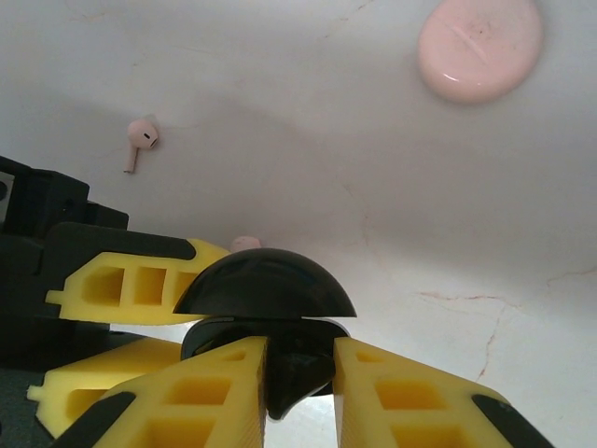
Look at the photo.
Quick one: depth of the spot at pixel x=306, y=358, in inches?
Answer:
3.4
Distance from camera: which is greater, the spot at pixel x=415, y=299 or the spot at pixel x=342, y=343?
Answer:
spot at pixel x=415, y=299
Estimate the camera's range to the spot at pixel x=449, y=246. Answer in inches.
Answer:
6.8
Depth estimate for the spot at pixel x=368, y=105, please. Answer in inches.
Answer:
7.2
